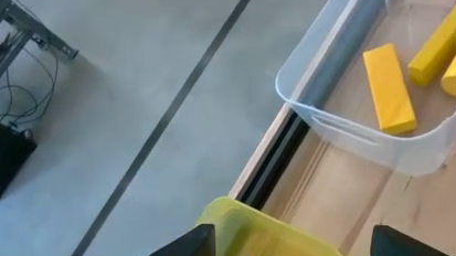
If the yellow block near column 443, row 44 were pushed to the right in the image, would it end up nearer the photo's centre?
no

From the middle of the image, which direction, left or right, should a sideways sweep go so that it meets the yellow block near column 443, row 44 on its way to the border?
right

